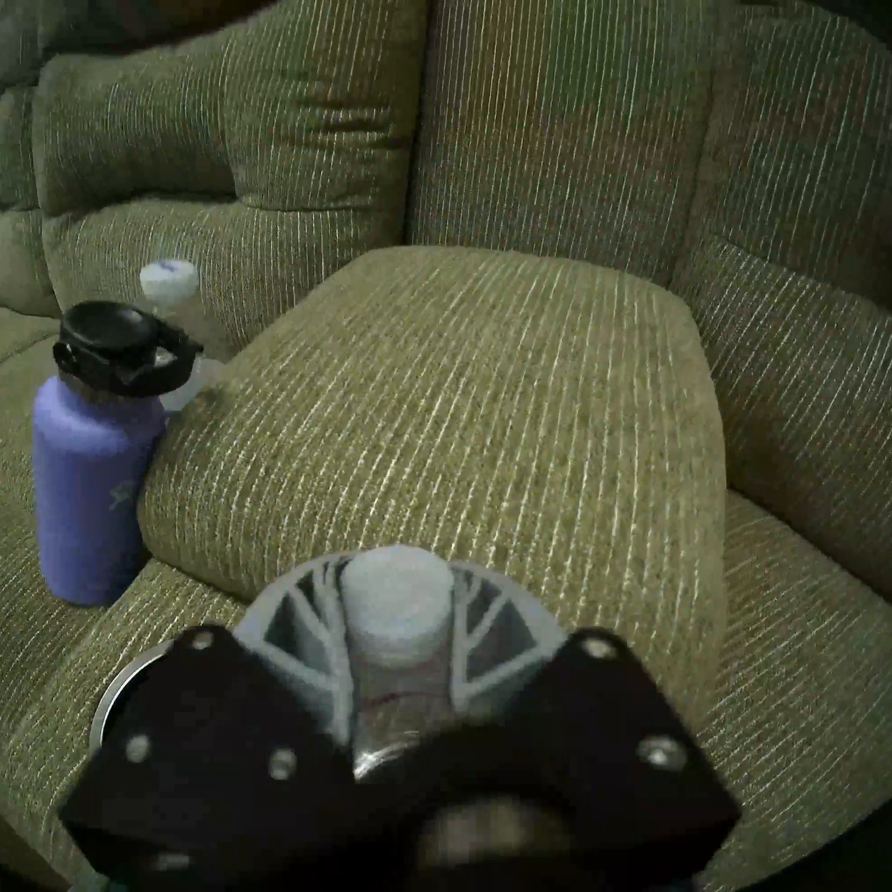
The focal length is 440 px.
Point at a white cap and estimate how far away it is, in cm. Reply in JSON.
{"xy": [398, 586], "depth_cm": 10.2}
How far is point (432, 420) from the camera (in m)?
0.220
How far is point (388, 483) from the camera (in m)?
0.198
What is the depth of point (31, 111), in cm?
51.5
